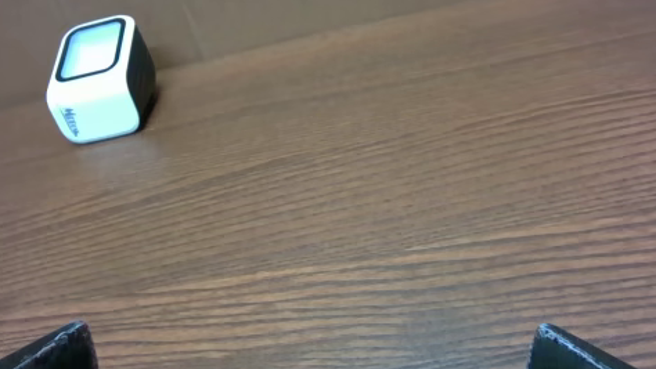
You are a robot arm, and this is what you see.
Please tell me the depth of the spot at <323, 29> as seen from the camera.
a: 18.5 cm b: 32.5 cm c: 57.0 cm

c

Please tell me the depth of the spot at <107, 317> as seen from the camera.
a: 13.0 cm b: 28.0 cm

b

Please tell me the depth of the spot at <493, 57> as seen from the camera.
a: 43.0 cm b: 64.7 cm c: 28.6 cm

a

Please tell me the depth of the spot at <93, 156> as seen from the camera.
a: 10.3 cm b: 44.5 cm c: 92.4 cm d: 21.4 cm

b

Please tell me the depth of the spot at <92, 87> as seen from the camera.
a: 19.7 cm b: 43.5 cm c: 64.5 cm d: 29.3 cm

b

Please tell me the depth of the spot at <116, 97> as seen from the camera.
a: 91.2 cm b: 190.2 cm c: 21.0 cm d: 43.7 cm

d

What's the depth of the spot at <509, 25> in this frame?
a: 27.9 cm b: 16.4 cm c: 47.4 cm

c

